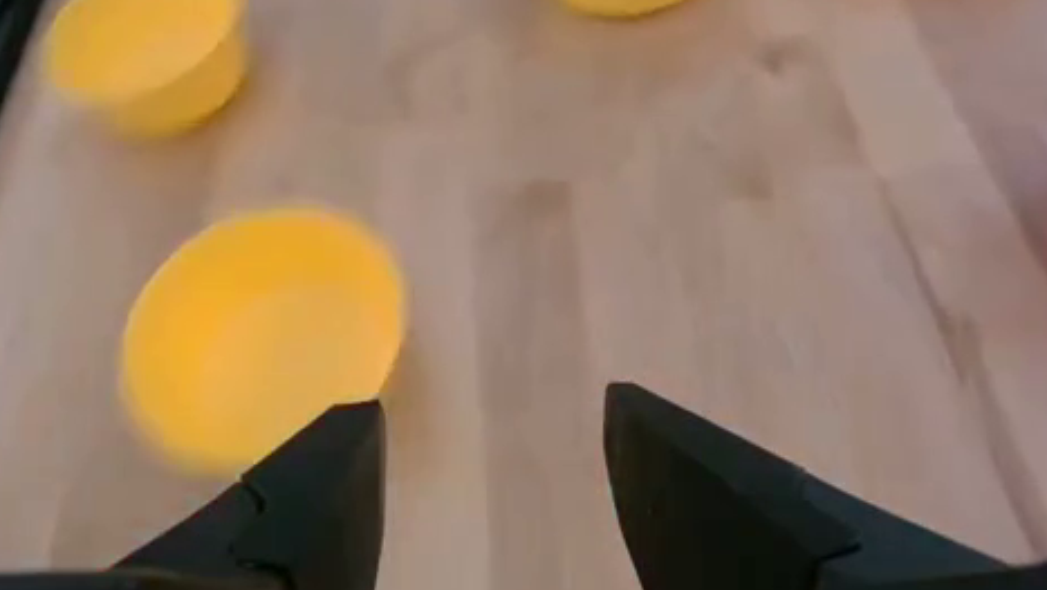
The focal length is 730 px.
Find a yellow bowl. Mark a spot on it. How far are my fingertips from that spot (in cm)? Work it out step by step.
Where the fingertips would meet: pixel (488, 409), depth ≈ 11.0 cm
Yellow bowl: pixel (258, 330), depth ≈ 33.2 cm
Forward = object depth - fingertip depth = 33.2 - 11.0 = 22.2 cm
Right of the fingertips ≈ -8.4 cm
Down from the fingertips ≈ 0.3 cm
Straight-line distance = √(forward² + right² + down²) = √(22.2² + (-8.4)² + 0.3²) = 23.7 cm
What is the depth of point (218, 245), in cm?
31.9
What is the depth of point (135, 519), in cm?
31.0
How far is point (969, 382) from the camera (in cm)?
27.7
